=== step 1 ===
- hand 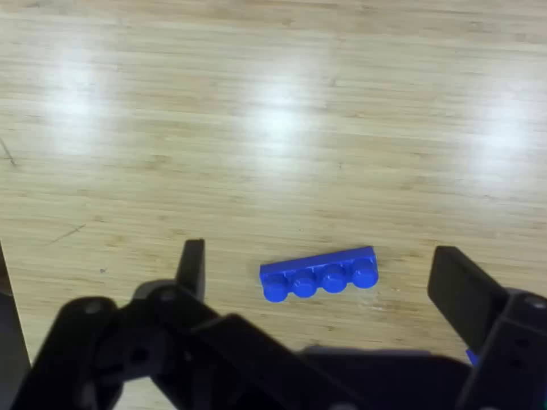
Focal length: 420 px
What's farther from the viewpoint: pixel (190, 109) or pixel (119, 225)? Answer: pixel (119, 225)
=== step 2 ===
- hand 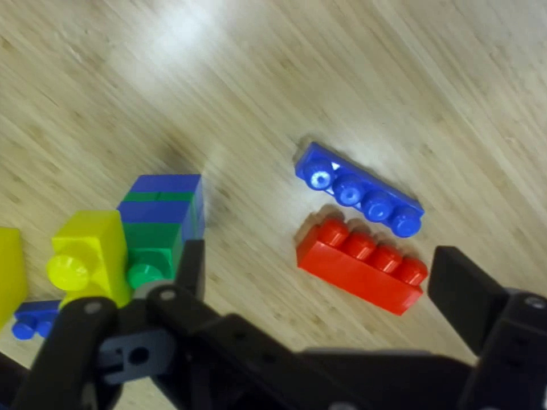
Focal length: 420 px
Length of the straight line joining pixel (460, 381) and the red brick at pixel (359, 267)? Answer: approx. 13.4 inches
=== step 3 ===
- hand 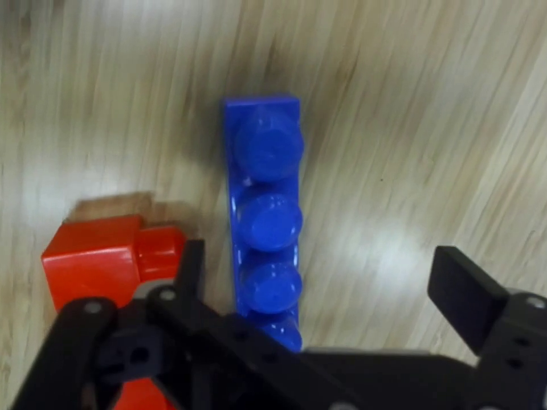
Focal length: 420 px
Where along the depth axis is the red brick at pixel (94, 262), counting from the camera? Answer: approx. 6.6 inches
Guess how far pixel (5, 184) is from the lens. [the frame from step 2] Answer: approx. 16.6 inches
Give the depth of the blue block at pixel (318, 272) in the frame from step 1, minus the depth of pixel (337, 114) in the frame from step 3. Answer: 10.3 inches
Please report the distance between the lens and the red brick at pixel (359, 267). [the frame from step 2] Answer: approx. 16.8 inches
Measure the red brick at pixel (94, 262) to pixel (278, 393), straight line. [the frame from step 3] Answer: approx. 4.8 inches
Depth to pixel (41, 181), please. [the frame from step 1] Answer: approx. 17.3 inches
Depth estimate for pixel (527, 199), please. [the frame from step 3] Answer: approx. 9.1 inches
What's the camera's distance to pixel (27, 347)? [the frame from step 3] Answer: approx. 8.5 inches
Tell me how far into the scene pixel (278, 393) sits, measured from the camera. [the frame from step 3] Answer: approx. 2.9 inches
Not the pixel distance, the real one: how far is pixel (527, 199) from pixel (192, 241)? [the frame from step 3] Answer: approx. 7.2 inches
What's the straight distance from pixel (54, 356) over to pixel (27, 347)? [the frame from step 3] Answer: approx. 6.4 inches
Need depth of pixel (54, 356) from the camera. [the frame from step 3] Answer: approx. 3.4 inches
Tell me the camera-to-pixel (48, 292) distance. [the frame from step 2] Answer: approx. 19.4 inches
